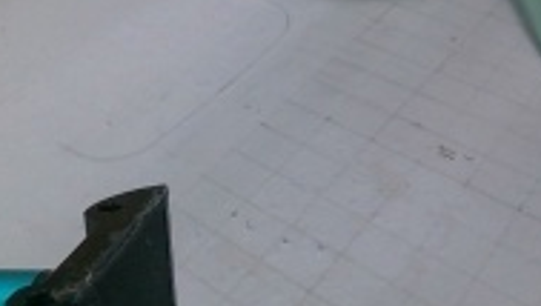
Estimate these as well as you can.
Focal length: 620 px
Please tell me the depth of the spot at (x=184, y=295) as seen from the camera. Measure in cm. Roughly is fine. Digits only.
23
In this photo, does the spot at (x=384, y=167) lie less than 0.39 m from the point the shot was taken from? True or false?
True
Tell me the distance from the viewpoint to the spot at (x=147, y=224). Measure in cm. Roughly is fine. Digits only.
9
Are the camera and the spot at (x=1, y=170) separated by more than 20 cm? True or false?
True
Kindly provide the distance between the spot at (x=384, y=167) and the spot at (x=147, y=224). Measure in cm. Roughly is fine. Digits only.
18
